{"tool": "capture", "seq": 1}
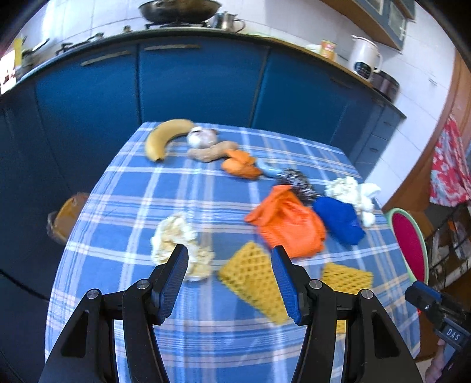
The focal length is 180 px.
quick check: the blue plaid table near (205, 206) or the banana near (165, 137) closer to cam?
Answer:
The blue plaid table
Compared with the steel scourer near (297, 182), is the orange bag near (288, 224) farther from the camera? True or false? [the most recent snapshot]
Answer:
False
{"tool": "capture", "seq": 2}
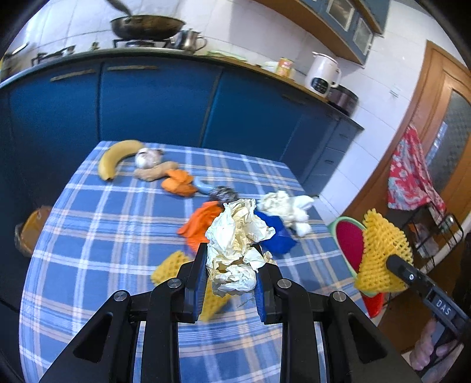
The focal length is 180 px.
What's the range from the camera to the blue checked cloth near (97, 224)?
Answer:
About 218mm
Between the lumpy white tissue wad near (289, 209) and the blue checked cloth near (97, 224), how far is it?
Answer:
About 315mm
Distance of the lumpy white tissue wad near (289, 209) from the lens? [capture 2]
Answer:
About 305mm
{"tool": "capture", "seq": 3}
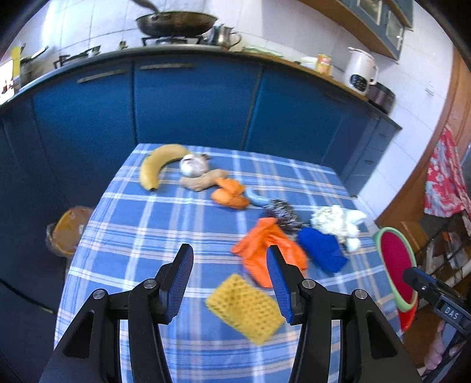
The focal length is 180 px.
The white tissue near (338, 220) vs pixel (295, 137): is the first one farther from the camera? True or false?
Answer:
False
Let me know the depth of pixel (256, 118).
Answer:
About 582mm
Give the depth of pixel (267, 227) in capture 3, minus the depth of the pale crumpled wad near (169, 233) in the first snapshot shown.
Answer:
75mm
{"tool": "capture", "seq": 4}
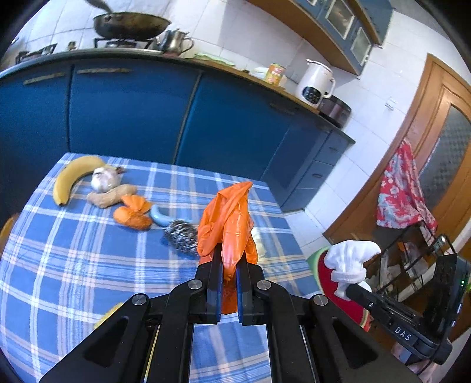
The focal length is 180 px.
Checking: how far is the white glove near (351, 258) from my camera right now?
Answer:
About 164mm
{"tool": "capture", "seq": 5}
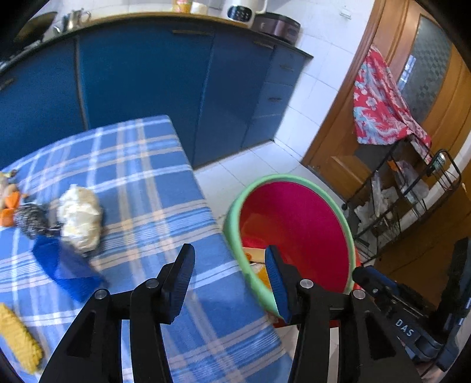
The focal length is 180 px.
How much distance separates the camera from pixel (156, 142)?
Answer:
About 276mm
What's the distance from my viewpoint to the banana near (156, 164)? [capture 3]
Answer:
About 320mm
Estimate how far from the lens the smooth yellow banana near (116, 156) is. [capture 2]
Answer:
About 312mm
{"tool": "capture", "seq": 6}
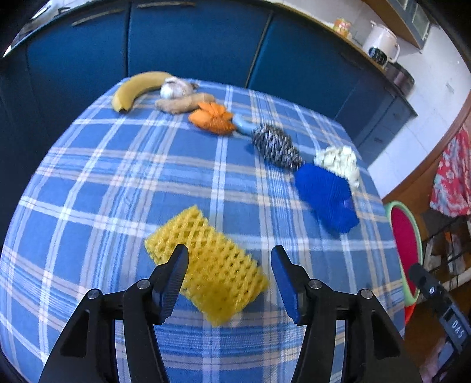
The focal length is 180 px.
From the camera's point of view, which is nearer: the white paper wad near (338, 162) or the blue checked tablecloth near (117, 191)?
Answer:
The blue checked tablecloth
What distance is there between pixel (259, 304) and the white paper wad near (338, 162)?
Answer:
About 185mm
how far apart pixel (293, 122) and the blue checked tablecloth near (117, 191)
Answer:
About 301mm
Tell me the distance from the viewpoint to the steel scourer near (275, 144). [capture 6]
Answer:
About 192mm
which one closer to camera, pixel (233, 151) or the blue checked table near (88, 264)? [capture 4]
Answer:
The blue checked table near (88, 264)
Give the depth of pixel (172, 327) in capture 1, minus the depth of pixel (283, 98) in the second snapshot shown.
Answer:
-532mm
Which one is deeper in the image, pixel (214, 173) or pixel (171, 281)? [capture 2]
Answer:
Pixel (214, 173)
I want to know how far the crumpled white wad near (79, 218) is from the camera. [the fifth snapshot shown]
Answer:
About 124mm
